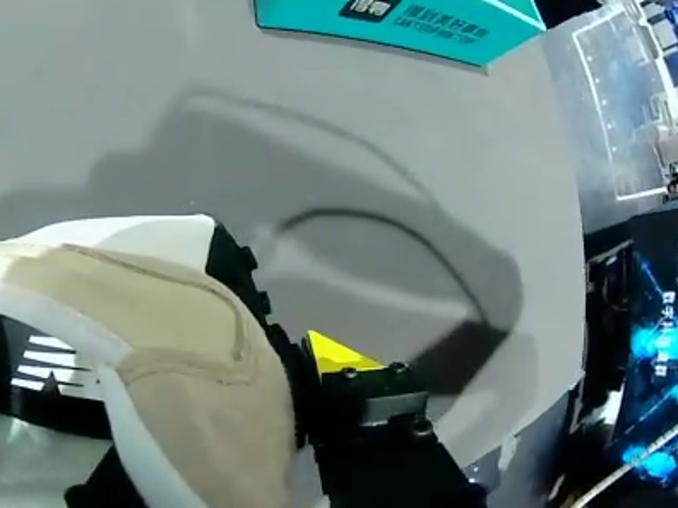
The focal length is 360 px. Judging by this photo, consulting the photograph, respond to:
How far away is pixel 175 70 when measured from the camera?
0.297 m

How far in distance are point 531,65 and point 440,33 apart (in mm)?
334

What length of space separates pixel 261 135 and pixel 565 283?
594mm

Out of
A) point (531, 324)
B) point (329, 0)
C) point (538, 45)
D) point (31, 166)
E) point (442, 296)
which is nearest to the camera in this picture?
point (31, 166)

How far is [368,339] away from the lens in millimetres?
390

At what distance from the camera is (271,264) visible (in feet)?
1.122

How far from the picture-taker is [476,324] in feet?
1.535

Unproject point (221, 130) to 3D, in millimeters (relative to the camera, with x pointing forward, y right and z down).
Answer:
(320, -111, -118)

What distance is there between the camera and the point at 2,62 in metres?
0.207

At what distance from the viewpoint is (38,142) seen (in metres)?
0.237

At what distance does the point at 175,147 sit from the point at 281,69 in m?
0.145

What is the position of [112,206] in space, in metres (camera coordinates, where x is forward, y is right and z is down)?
(0.274, -0.200, -0.039)

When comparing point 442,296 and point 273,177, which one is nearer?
point 273,177

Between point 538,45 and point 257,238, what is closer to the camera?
point 257,238

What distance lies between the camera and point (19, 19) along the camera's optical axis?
0.209 meters

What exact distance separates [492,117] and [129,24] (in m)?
0.509

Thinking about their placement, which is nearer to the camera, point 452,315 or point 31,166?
point 31,166

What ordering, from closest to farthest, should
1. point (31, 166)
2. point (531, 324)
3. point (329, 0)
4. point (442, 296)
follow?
point (31, 166) → point (329, 0) → point (442, 296) → point (531, 324)

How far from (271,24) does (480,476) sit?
717 mm

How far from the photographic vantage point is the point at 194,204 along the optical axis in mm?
309

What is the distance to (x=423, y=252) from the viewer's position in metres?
0.425

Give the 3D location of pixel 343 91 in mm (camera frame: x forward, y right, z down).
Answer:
(381, 10, -182)

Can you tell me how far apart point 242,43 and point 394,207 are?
0.813 ft
